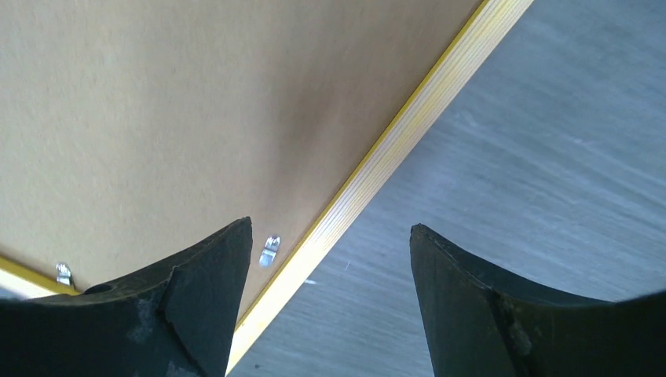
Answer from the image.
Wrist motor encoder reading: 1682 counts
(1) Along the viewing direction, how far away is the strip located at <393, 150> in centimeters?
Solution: The depth is 18.2 cm.
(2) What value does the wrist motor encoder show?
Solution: 1682 counts
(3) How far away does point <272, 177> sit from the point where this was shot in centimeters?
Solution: 19.5 cm.
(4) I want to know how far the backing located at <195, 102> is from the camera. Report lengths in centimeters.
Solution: Its depth is about 17.7 cm.
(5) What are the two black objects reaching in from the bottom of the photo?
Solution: They are the fingers of the gripper.
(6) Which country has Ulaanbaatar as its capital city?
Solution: Mongolia
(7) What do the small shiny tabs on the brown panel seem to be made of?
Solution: Metal
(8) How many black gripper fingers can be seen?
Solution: Two
